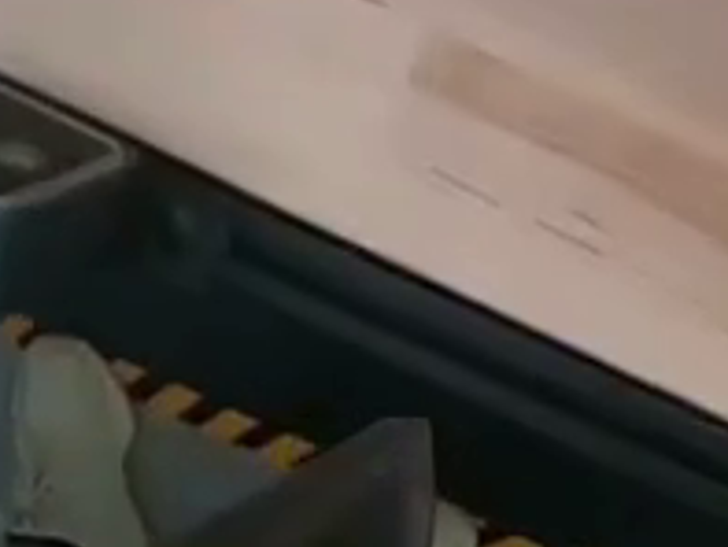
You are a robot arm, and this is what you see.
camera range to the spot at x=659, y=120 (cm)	23.5
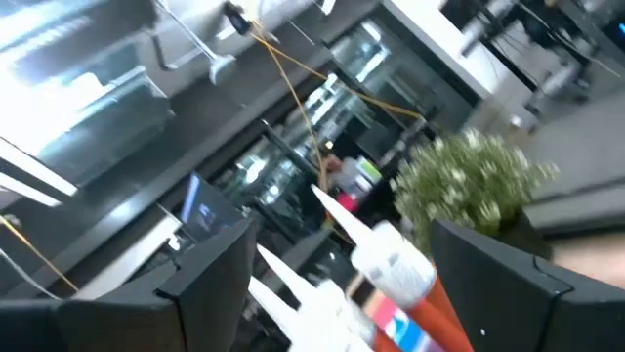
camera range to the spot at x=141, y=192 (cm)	318.3
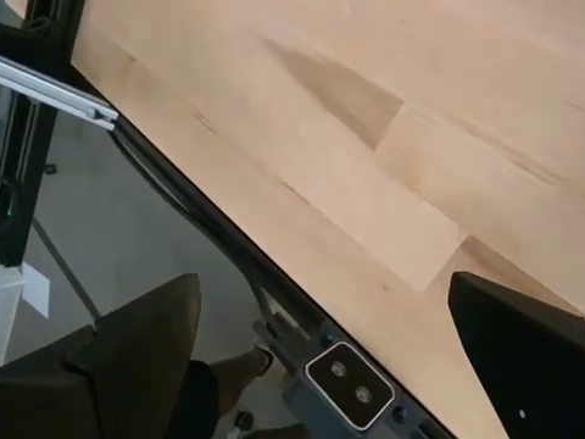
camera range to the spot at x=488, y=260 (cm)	19.6
